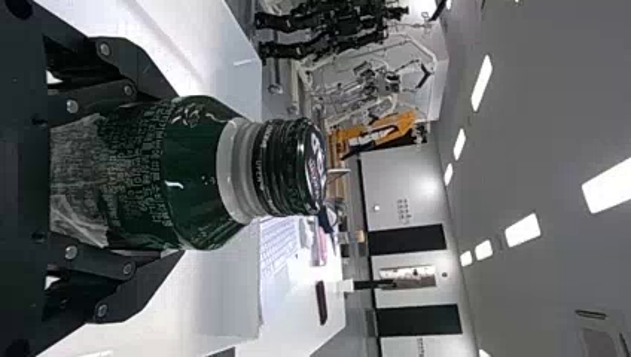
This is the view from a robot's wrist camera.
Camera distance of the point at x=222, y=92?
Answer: It's about 44.2 cm away.
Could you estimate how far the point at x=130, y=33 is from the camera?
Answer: Roughly 31.4 cm.
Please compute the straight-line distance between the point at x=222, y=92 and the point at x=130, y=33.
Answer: Close to 14.0 cm.
